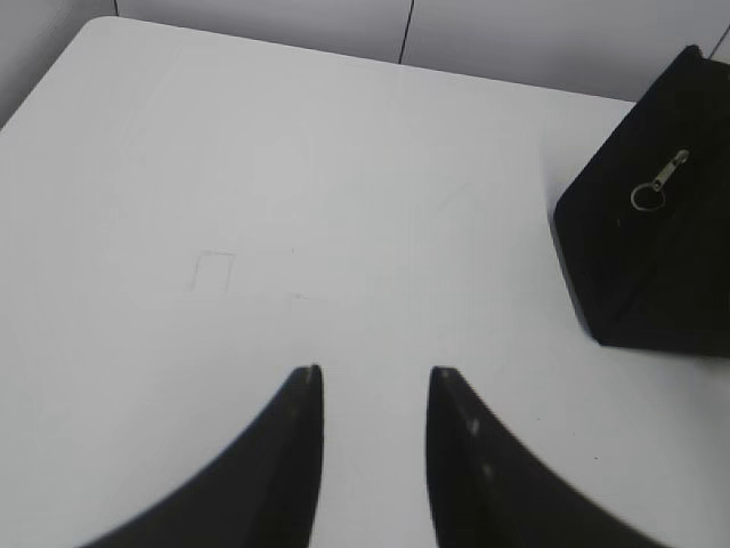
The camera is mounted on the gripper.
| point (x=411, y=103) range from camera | 59 cm |
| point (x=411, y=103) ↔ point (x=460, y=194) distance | 14 cm |
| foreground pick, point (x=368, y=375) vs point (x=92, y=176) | point (x=368, y=375) |
